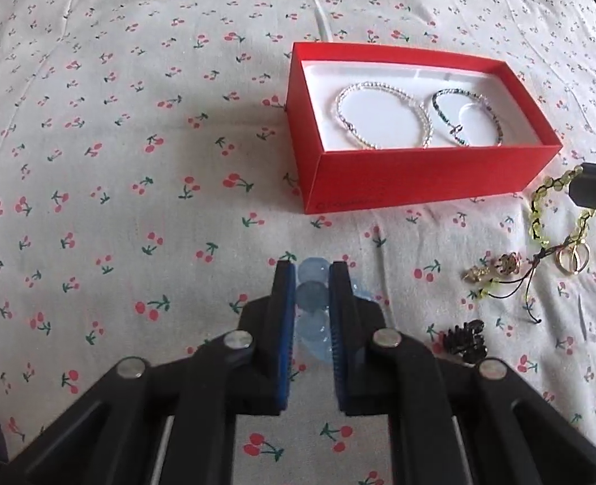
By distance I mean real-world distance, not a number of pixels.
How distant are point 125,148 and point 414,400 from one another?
0.729 ft

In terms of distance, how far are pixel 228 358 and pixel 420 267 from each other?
0.152m

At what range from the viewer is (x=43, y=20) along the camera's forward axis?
0.890 feet

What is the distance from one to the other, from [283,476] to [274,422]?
1.16 inches

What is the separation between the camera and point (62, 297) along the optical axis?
16.8cm

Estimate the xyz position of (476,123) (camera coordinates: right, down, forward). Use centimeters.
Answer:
(12.7, -8.0, 21.2)

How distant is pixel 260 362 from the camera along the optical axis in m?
0.077

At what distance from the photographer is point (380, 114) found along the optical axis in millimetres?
200

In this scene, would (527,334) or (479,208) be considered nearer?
(527,334)

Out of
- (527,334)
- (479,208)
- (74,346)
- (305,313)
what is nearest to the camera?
(305,313)

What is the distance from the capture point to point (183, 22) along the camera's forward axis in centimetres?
26.6

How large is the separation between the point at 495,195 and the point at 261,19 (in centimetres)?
25.6

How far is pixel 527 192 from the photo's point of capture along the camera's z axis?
229 mm

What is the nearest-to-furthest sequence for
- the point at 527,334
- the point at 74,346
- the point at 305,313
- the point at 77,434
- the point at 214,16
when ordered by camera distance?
the point at 77,434
the point at 305,313
the point at 74,346
the point at 527,334
the point at 214,16

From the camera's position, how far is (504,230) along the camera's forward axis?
0.688 feet

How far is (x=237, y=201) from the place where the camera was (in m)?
0.199

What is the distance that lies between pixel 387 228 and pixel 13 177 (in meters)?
0.269

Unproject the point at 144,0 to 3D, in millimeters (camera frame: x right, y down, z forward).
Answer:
(-171, -251, 282)

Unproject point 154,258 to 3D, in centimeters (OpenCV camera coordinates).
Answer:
(-7.9, 1.1, 18.2)

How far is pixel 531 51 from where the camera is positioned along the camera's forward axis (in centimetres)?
32.4

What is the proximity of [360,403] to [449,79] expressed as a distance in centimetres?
24.0

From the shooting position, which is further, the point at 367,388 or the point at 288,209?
the point at 288,209

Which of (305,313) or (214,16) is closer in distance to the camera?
(305,313)
